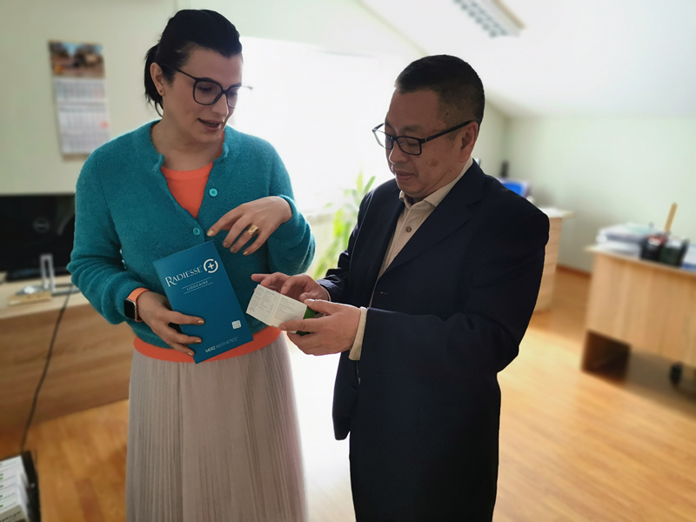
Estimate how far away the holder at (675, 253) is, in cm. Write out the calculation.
Edge pixels: (678, 237), (668, 265)
Actual size ≈ 15.1 cm
Apparent size = sqrt((678 - 668)^2 + (265 - 237)^2) = 30 px
Focal length ≈ 540 px
Depth = focal length * actual size / apparent size = 540 * 15.1 / 30 = 271.8 cm
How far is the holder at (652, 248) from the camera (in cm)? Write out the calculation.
Edge pixels: (657, 233), (646, 259)
Actual size ≈ 15.6 cm
Apparent size = sqrt((657 - 646)^2 + (259 - 233)^2) = 28 px
Depth = focal length * actual size / apparent size = 540 * 15.6 / 28 = 300.9 cm
